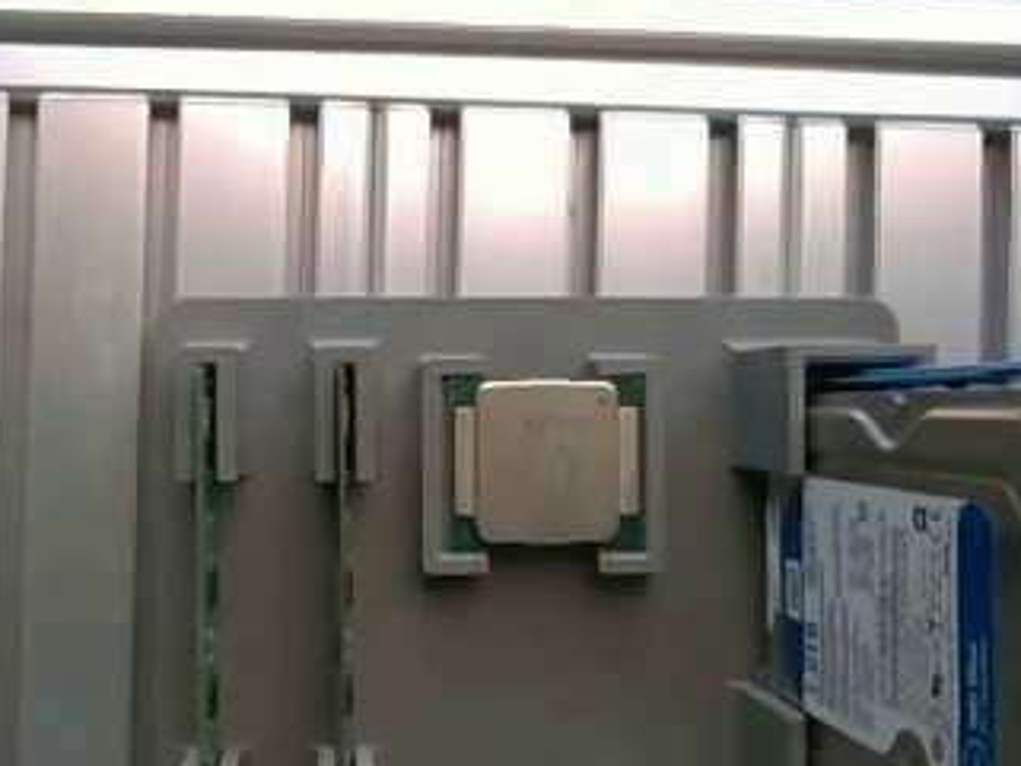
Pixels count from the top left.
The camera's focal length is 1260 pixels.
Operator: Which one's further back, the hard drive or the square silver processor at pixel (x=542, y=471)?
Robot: the square silver processor
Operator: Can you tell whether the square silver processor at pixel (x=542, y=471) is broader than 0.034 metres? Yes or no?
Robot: yes
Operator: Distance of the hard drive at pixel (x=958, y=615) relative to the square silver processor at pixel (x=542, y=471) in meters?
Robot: 0.115 metres
